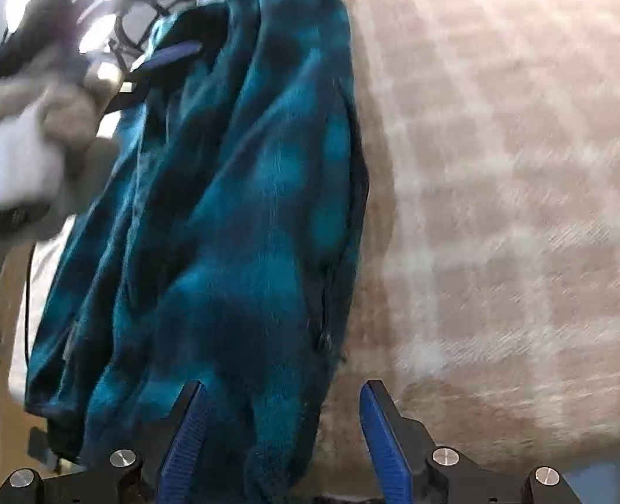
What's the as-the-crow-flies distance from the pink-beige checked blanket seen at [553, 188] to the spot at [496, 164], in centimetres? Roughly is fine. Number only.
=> 3
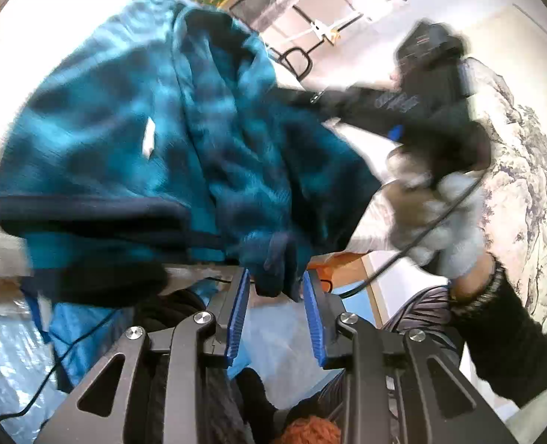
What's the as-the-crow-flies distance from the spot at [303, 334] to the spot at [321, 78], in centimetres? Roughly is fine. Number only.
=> 181
